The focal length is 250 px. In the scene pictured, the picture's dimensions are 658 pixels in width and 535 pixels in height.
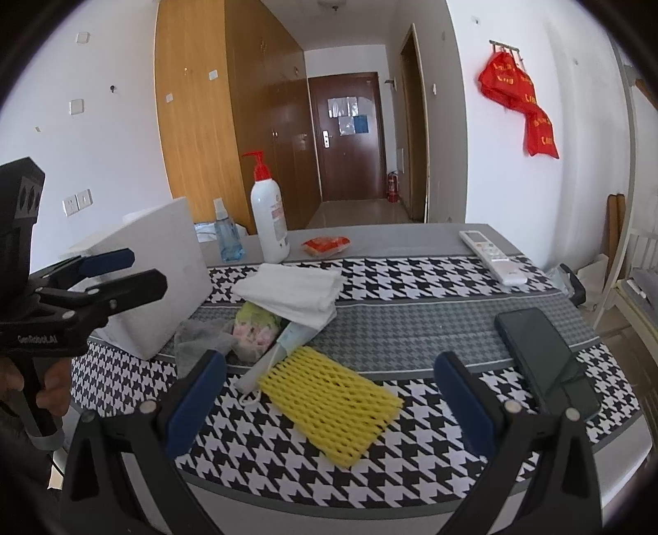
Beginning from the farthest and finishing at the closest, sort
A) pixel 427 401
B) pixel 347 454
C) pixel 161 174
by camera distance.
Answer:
pixel 161 174, pixel 427 401, pixel 347 454

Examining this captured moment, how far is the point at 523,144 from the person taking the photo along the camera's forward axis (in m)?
0.922

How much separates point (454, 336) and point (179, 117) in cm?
180.4

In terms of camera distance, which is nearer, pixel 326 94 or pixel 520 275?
pixel 520 275

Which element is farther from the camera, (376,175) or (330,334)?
(376,175)

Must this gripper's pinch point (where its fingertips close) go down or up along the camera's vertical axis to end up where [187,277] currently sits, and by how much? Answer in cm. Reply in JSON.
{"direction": "up", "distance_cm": 3.9}

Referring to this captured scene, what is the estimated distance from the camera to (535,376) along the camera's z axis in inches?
6.45

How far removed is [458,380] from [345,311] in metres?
0.227

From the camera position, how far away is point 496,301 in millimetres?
281

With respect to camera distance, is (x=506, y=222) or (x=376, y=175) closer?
(x=506, y=222)

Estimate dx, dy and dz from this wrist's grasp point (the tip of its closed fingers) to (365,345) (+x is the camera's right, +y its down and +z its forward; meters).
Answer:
(0.036, 0.031, 0.125)

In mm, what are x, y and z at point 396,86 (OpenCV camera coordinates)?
(857, -2473, 2428)

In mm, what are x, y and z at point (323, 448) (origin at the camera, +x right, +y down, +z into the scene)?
(-4, 122, 153)

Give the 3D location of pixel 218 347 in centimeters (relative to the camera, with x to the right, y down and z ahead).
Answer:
(-11.3, 6.9, 23.3)

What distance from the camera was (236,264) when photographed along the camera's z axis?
461mm

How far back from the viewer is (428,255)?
1.333 ft

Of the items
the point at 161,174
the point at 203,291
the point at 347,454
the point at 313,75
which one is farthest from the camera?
the point at 313,75

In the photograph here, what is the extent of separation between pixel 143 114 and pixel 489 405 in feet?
6.269

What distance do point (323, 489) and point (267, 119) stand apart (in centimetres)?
214.9

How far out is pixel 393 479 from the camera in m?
0.132

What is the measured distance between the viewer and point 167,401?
66 mm

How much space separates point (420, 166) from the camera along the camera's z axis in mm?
2425

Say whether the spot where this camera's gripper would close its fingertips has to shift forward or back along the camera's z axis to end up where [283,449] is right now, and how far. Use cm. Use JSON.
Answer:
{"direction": "forward", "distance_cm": 3.4}

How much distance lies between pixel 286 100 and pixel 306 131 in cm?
88.9

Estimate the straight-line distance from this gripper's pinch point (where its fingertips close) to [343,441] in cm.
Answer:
8.5

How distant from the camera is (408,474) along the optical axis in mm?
133

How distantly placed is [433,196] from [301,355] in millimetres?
1933
